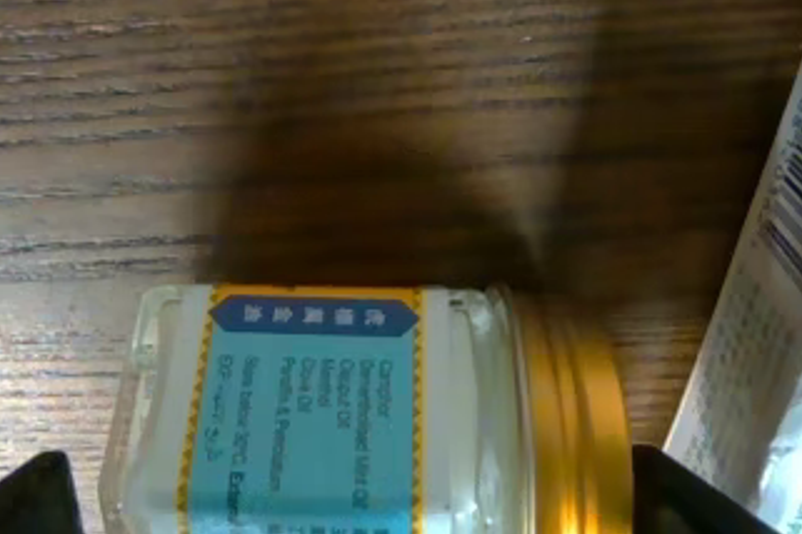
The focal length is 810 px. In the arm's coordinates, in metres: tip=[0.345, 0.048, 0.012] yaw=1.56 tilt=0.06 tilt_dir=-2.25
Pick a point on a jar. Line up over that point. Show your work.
Jar: at (366, 482)
Where the gripper would land: (348, 493)
Error right in the picture: about 0.002 m
Error up in the picture: about 0.014 m
Picture right, in the arm's axes = (cos(yaw), sin(yaw)) = (cos(1.56), sin(1.56)) = (0.011, 1.000)
Picture up, in the arm's axes = (-sin(yaw), cos(yaw)) = (-1.000, 0.011)
Move = error right * picture right + error up * picture up = 0.002 * (0.011, 1.000) + 0.014 * (-1.000, 0.011) = (-0.014, 0.002) m
New position = tip + move = (0.345, 0.048) + (-0.014, 0.002) = (0.331, 0.050) m
Length of the move = sqrt((-0.014)^2 + 0.002^2) = 0.014 m
Already lined up (within 0.02 m)? 0.014 < 0.02, so yes
